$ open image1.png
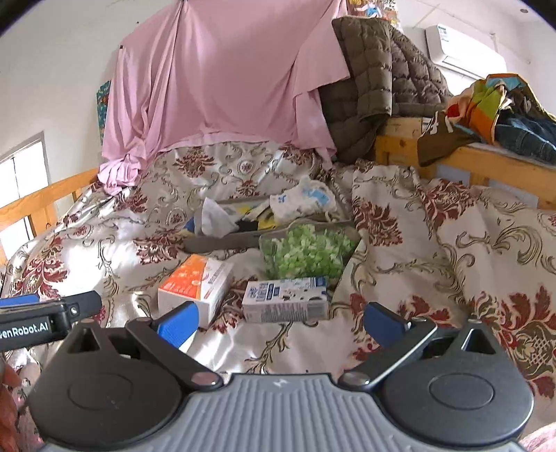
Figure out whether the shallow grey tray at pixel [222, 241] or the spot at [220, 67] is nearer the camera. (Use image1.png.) The shallow grey tray at pixel [222, 241]
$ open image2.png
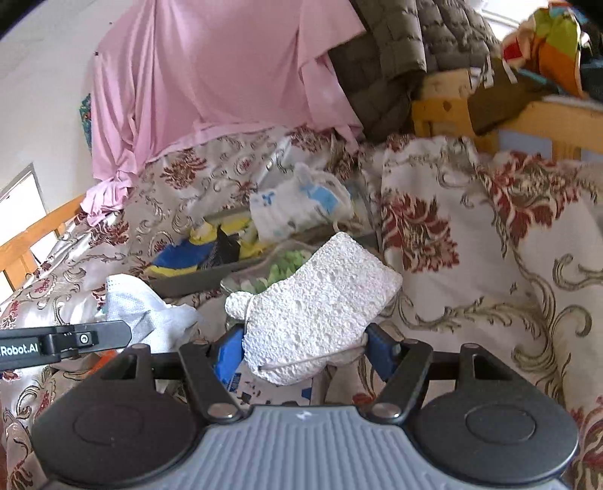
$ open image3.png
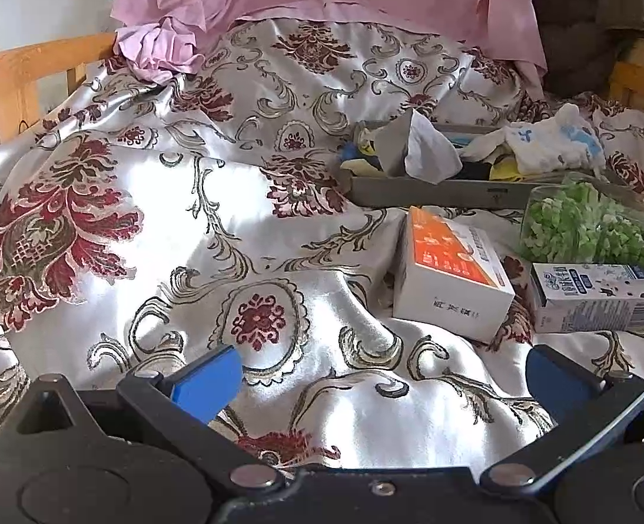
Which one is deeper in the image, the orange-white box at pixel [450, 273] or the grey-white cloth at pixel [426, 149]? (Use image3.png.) The grey-white cloth
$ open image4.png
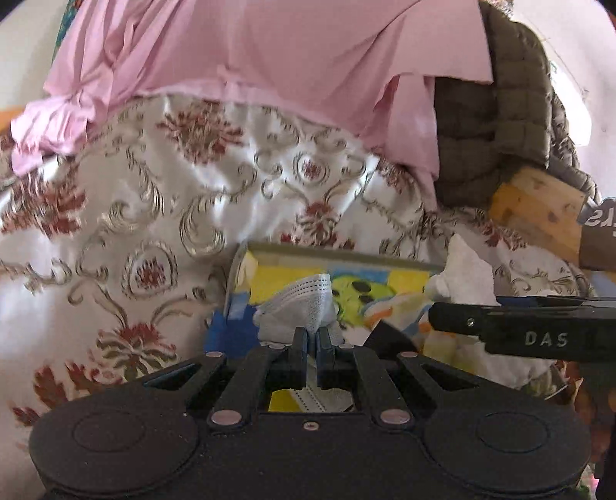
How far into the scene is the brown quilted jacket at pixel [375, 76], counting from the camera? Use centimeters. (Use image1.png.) 71.0 cm
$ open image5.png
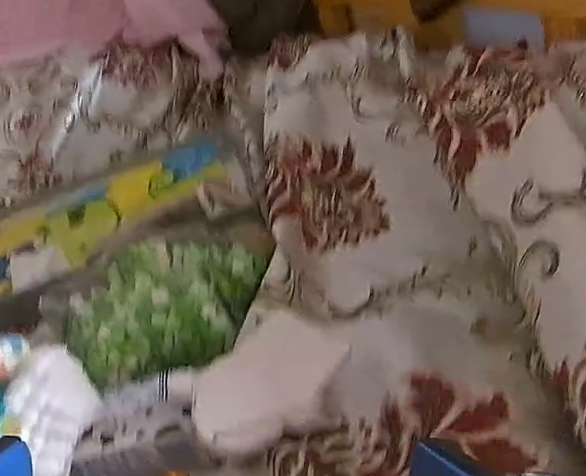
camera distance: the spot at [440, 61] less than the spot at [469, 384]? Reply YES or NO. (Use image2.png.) NO
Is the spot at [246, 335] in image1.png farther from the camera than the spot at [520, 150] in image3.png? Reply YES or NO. NO
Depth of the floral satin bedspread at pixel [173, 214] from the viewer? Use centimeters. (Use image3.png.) 35.8 cm
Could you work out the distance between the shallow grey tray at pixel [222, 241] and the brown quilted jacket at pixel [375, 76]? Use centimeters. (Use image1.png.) 74.3 cm
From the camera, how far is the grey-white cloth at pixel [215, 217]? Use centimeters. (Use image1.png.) 49.4 cm
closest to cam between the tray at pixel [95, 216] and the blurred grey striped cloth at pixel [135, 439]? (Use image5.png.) The blurred grey striped cloth
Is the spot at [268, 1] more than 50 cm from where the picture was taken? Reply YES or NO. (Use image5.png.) YES
